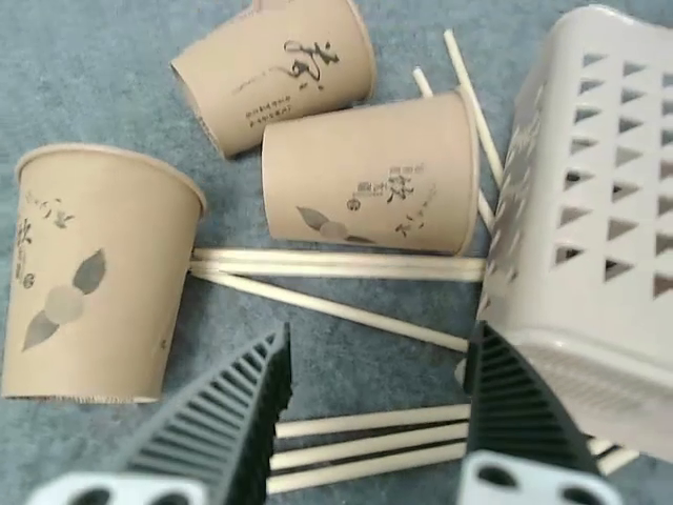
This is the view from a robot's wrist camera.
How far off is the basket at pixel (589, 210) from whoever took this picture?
roughly 15.9 cm
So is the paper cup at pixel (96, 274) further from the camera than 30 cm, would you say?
no
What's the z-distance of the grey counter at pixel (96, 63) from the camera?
roughly 23.1 cm
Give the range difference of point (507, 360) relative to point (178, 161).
roughly -10.6 cm
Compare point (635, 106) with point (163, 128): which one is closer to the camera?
point (635, 106)
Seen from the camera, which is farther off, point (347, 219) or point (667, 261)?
point (347, 219)
